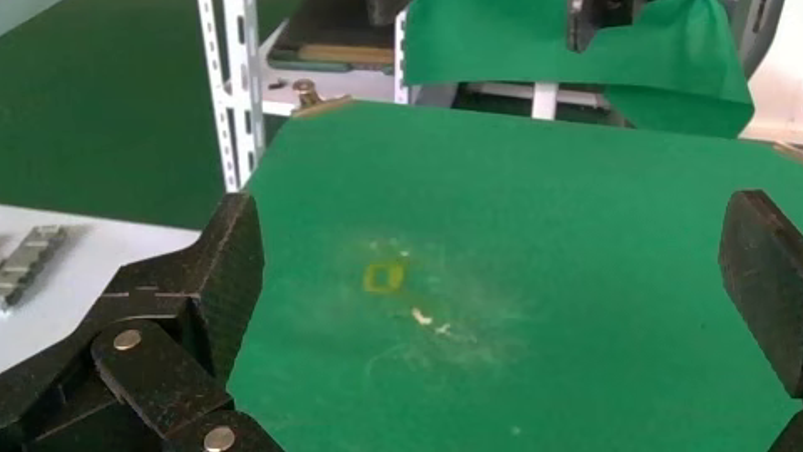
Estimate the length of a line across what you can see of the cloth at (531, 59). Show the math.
Physical size ≈ 59.9 cm
Edge pixels: (409, 79), (730, 29)
Apparent size = sqrt((730 - 409)^2 + (79 - 29)^2) = 325 px
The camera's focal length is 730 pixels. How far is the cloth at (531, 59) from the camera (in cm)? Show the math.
Depth = focal length * physical size / apparent size = 730 * 59.9 / 325 = 134.5 cm
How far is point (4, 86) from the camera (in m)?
2.431
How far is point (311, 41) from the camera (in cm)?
192.3
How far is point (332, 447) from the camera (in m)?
0.458
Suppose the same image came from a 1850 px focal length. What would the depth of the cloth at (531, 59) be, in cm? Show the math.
Depth = focal length * physical size / apparent size = 1850 * 59.9 / 325 = 341.0 cm
